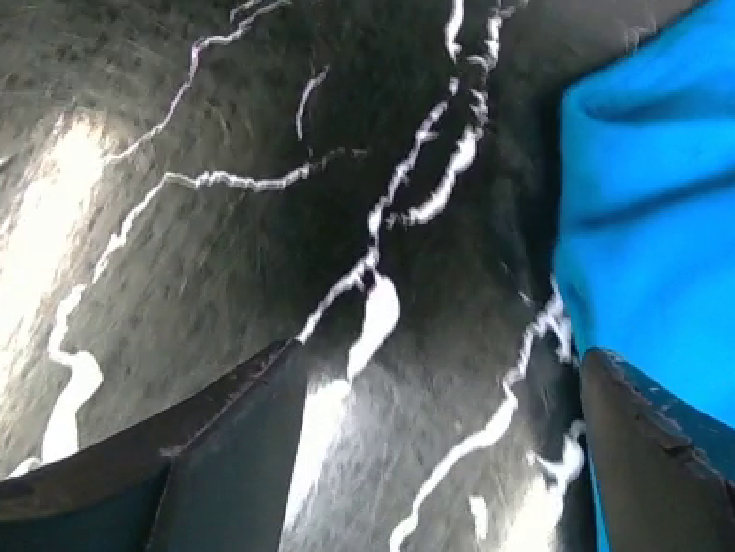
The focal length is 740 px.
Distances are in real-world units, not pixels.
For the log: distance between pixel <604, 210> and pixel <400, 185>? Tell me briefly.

Straight-line distance, pixel <604, 210> to pixel <400, 185>: 5.0cm.

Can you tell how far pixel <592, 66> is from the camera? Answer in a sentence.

Along the camera's viewing axis, pixel <592, 66> is 17.8cm out.

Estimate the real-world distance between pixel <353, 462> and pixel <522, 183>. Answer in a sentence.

Pixel <353, 462> and pixel <522, 183> sit about 8.5cm from each other.

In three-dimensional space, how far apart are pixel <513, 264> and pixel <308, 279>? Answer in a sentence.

As the crow flies, pixel <513, 264> to pixel <308, 279> is 5.2cm.

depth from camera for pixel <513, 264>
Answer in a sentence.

From the lens, pixel <513, 264> is about 18.7cm away.

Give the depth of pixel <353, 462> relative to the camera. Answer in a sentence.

From the lens, pixel <353, 462> is about 19.4cm away.

